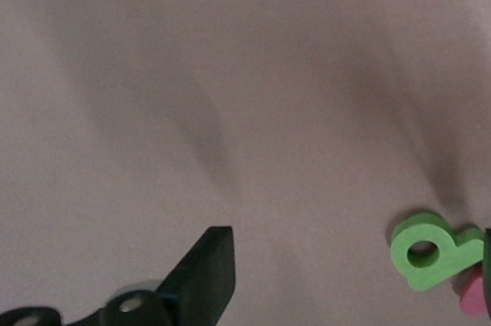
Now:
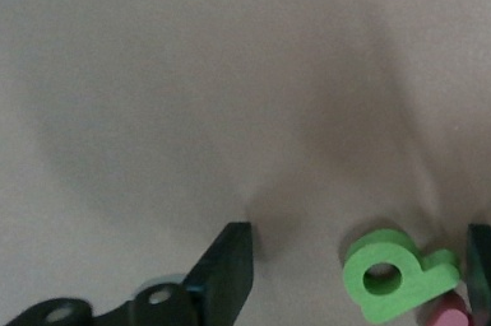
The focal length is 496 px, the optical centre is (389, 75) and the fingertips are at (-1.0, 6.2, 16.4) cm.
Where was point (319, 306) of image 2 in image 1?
[370, 277]
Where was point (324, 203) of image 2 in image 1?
[366, 190]
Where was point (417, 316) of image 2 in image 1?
[453, 284]
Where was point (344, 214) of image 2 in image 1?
[388, 200]
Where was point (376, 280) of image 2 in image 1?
[418, 255]
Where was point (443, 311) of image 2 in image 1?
[475, 279]
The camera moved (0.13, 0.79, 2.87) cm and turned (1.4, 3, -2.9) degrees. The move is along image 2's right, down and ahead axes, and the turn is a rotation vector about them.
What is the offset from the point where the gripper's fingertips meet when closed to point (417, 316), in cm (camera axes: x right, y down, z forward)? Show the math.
Same point in image 1: (453, 284)
Lens distortion: small
Without the rotation = (453, 284) rotated by (-1.4, -3, 2.9) degrees = (416, 300)
Parallax in y = 300 - 316 = -16 px
Pixels from centre = 300 - 75 = 225 px
Depth = (focal length * move down - pixels from centre * move ahead) / parallax = (496 * 0.79 - 225 * 2.87) / (-16) = (391.84 - 645.75) / (-16) = -253.91 / (-16) = 15.9 cm
Right of the camera = (x - centre x) * depth / focal length = (417 - 389) * 15.9 / 496 = 0.9 cm
Down from the camera = (y - centre y) * depth / focal length = (316 - 75) * 15.9 / 496 = 7.7 cm
From the fingertips = (right, down, depth) - fingertips = (0.9, 7.7, 15.9) - (-1.0, 6.2, 16.4) = (1.9, 1.5, -0.5) cm
Between the fingers? maybe
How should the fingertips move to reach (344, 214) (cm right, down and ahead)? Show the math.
Same point in image 1: (388, 200)
Lens distortion: small
Without the rotation = (388, 200) rotated by (-1.4, -3, 2.9) degrees = (355, 212)
Parallax in x = 355 - 344 = 11 px
Pixels from centre = 355 - 389 = -34 px
Depth = (focal length * move right - pixels from centre * move ahead) / parallax = (496 * 0.13 - (-34) * 2.87) / 11 = (64.48 - (-97.58)) / 11 = 162.06 / 11 = 14.7 cm
Right of the camera = (x - centre x) * depth / focal length = (344 - 389) * 14.7 / 496 = -1.3 cm
Down from the camera = (y - centre y) * depth / focal length = (214 - 75) * 14.7 / 496 = 4.1 cm
From the fingertips = (right, down, depth) - fingertips = (-1.3, 4.1, 14.7) - (-1.0, 6.2, 16.4) = (-0.3, -2.1, -1.7) cm
Between the fingers? no
